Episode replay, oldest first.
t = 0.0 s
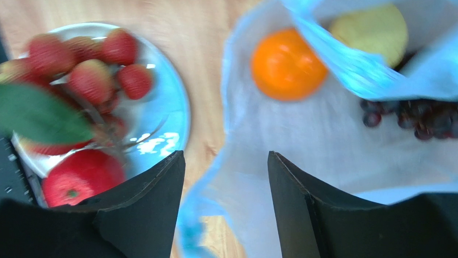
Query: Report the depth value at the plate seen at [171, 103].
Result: about 28 centimetres
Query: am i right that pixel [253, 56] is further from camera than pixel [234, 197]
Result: no
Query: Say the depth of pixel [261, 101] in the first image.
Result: about 30 centimetres
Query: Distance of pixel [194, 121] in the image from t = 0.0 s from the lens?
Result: about 30 centimetres
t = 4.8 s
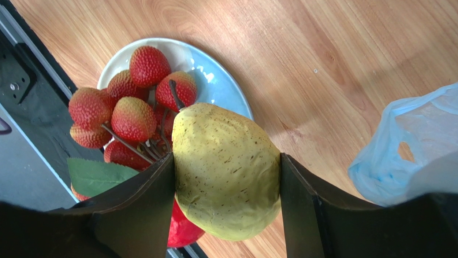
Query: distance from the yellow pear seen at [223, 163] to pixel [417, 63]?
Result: about 17 centimetres
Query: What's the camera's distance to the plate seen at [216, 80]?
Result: about 23 centimetres
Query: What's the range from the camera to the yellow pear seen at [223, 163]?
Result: about 12 centimetres
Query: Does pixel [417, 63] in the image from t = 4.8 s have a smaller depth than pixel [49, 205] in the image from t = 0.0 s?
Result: yes
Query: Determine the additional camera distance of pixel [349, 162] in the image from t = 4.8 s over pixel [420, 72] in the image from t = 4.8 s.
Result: about 4 centimetres
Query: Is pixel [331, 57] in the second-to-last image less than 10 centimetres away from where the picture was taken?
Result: no
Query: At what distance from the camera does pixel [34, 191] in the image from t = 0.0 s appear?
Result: about 30 centimetres
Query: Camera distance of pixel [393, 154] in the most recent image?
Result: about 20 centimetres
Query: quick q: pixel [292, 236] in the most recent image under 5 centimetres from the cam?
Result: no
